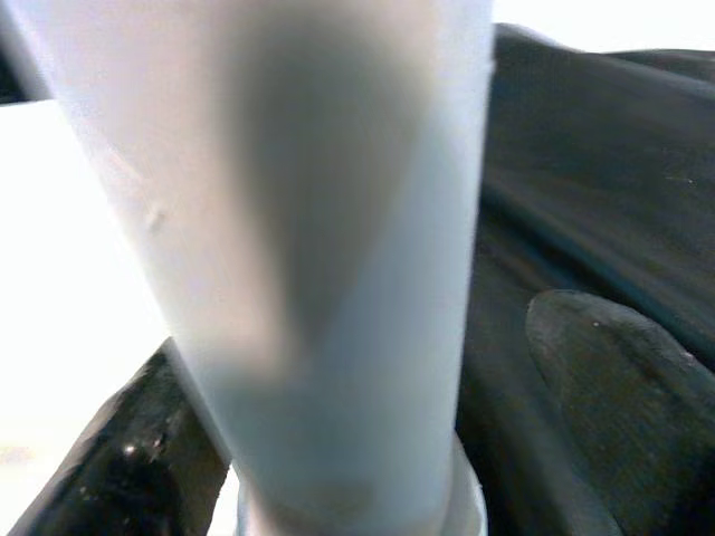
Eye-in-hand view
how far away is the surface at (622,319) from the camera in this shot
Approx. 7.5cm.
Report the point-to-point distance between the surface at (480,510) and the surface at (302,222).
Approx. 6.2cm.
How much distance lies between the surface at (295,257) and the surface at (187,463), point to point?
Approx. 3.4cm.
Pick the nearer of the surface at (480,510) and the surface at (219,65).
The surface at (219,65).
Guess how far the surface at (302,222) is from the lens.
Approx. 6.2cm.
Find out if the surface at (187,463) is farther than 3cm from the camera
Yes.
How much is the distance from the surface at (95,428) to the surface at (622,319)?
Approx. 8.2cm.
